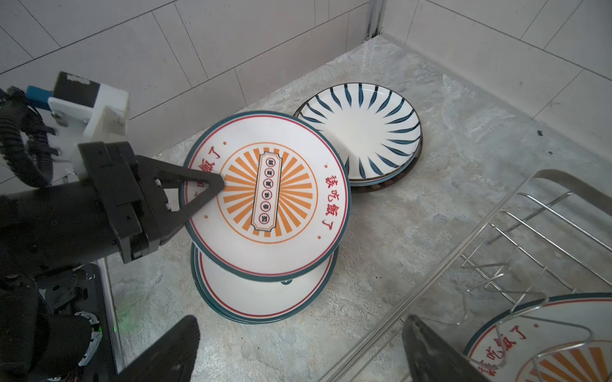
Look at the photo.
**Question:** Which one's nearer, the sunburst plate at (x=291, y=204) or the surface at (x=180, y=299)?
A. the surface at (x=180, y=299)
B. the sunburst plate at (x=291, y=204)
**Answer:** B

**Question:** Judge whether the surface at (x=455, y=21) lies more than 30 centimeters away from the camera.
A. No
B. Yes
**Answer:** B

